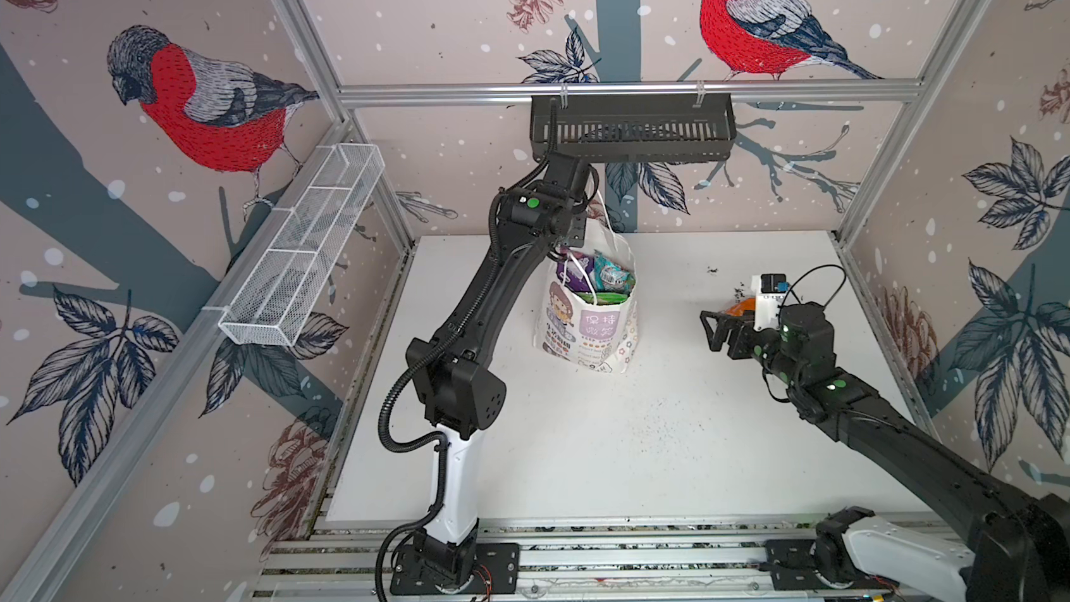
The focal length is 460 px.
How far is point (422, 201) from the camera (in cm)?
117.9
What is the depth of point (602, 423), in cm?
90.0
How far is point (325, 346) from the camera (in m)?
0.93
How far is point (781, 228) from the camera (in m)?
1.26
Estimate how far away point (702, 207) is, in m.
1.21
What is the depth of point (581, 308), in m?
0.79
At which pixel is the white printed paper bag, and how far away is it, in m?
(600, 338), 0.845 m
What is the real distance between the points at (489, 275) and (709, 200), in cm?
78.9
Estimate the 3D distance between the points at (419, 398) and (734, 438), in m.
0.60
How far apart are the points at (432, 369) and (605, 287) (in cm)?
42.0
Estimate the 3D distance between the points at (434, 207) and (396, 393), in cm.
83.1
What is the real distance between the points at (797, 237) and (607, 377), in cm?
65.1
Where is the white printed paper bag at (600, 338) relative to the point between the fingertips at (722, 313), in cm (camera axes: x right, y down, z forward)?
-22.1, 4.6, 1.4
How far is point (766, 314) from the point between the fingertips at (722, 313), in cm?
11.1
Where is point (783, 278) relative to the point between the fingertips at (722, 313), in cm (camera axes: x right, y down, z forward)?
6.7, -6.4, -10.9
